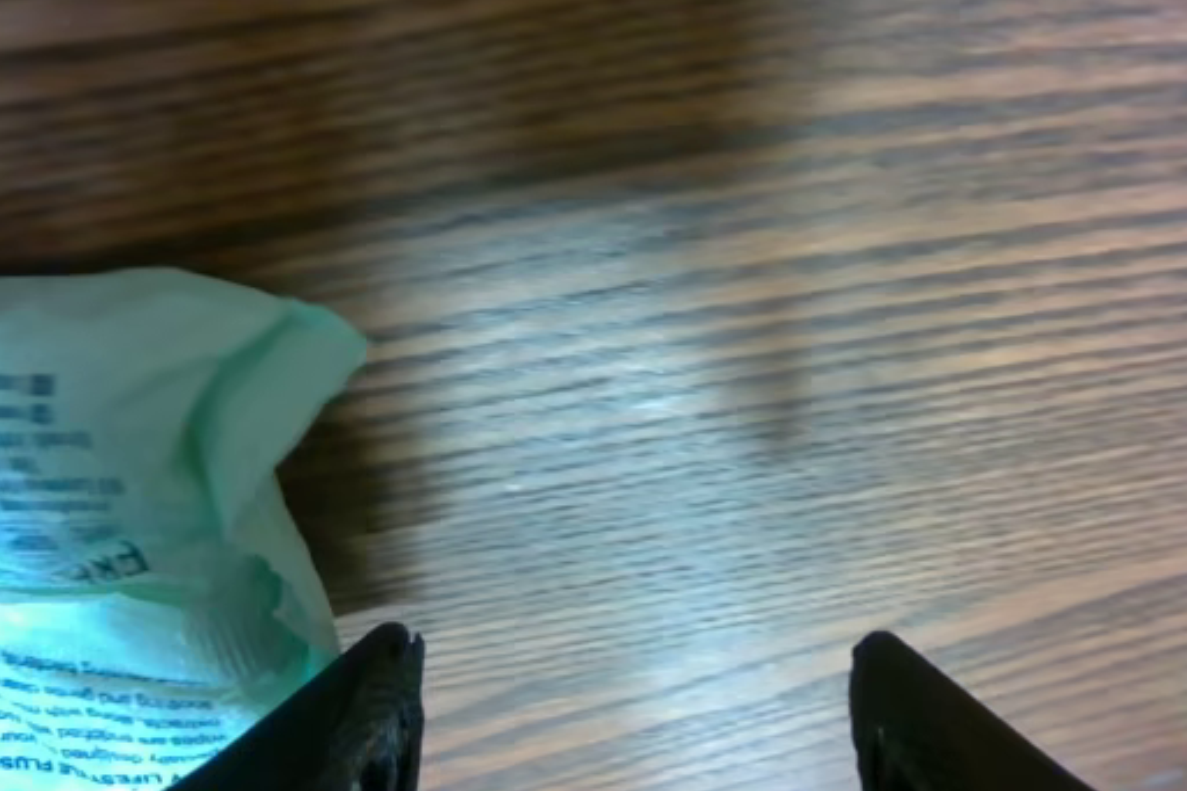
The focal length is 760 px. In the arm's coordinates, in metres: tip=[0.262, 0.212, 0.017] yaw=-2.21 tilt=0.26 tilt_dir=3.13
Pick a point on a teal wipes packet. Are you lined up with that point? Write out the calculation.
Teal wipes packet: at (130, 386)
Where the gripper would land: (632, 530)
Error right in the picture ~ -0.047 m
Error up in the picture ~ 0.045 m
Picture right, in the arm's axes = (cos(yaw), sin(yaw)) = (cos(-2.21), sin(-2.21)) = (-0.597, -0.803)
Picture up, in the arm's axes = (-sin(yaw), cos(yaw)) = (0.803, -0.597)
Move = error right * picture right + error up * picture up = -0.047 * (-0.597, -0.803) + 0.045 * (0.803, -0.597) = (0.064, 0.011) m
New position = tip + move = (0.262, 0.212) + (0.064, 0.011) = (0.326, 0.223) m
Length of the move = sqrt(0.064**2 + 0.011**2) = 0.065 m
Lined up (within 0.02 m)? 0.065 >= 0.02, so no
